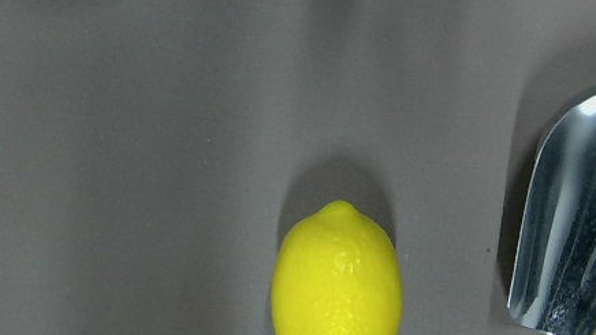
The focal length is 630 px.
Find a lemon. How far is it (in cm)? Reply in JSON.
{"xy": [336, 298], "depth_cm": 28.4}
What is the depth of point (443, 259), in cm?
35.1
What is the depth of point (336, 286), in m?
0.285
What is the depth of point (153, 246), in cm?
34.1
